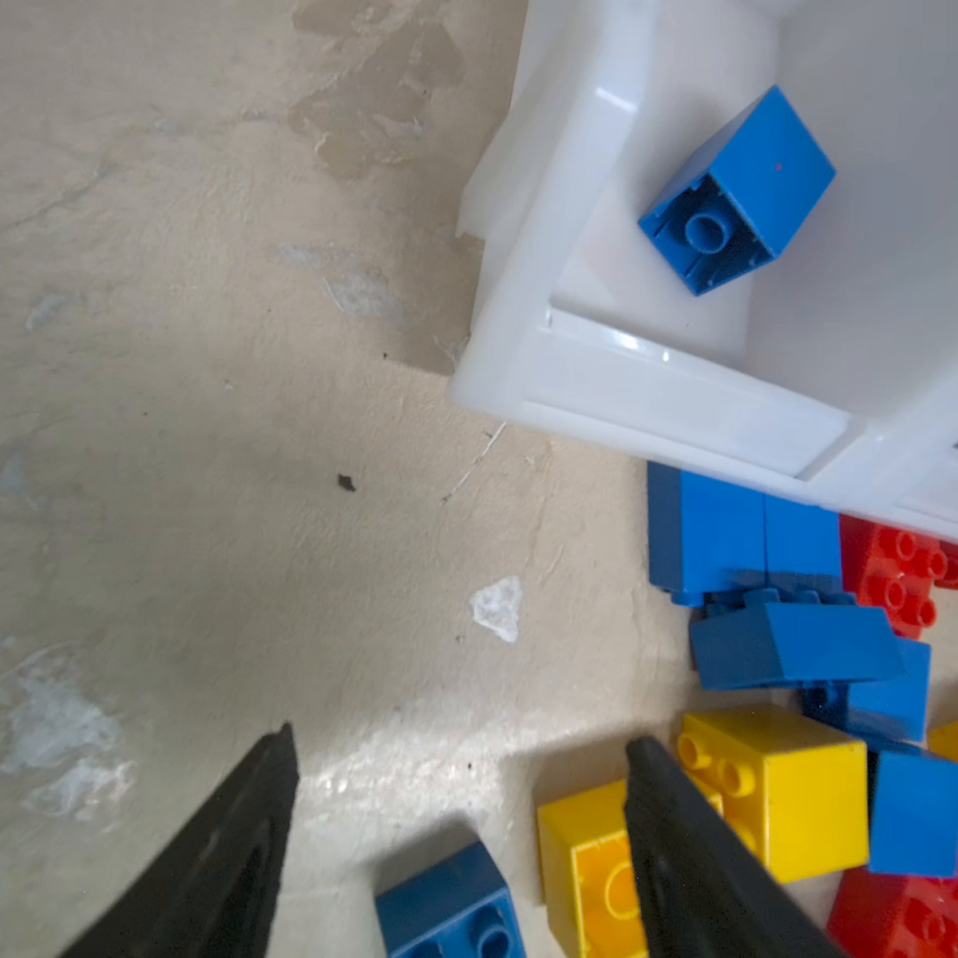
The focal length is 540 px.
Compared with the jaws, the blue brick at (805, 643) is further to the right in the image.
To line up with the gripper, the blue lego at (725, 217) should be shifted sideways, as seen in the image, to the left.
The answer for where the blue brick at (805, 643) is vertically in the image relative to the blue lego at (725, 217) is down.
